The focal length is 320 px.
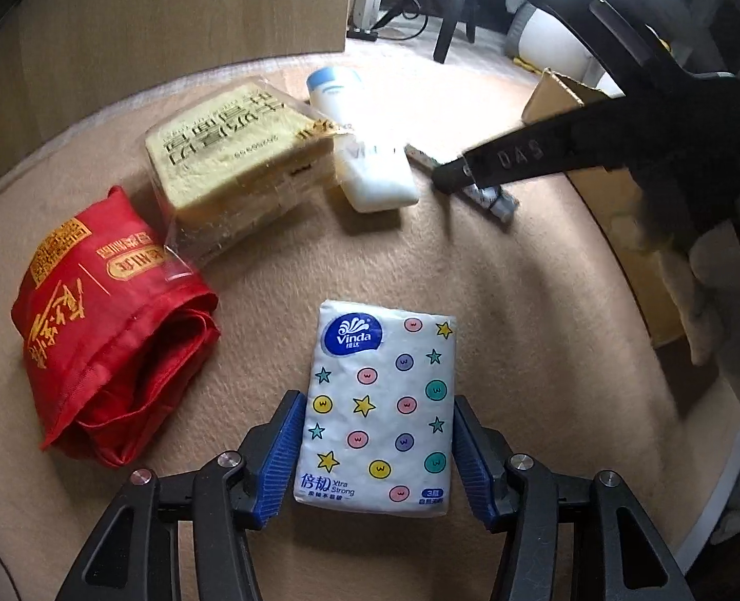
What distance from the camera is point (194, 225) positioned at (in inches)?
4.58

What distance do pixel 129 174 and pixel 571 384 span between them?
12.47 inches

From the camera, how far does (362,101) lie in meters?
0.177

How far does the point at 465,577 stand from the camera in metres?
0.097

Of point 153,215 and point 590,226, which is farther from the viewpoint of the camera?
point 590,226

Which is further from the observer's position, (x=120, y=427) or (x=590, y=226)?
(x=590, y=226)

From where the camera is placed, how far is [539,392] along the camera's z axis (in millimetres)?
141

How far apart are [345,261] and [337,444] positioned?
0.090m

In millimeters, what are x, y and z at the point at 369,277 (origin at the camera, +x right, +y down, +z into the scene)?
(0, -11, 154)

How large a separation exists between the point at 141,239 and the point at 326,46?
0.302 meters

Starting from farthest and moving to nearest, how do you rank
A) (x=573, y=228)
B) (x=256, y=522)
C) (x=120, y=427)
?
(x=573, y=228) > (x=120, y=427) > (x=256, y=522)

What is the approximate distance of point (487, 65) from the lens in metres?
0.331

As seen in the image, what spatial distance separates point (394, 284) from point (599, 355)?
0.135 metres

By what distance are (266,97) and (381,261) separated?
111 millimetres

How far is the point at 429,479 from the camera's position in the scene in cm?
9.0

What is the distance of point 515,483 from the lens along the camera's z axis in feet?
0.220

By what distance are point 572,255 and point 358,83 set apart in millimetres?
194

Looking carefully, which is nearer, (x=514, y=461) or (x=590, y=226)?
(x=514, y=461)

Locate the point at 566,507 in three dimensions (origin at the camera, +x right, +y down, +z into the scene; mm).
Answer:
(52, 54, 58)

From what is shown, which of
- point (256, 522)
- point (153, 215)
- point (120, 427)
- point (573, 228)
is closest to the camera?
point (256, 522)

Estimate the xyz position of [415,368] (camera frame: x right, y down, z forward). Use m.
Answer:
(0.016, 0.024, 0.107)

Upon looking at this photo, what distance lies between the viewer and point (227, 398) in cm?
12.0

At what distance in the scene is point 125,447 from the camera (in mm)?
84
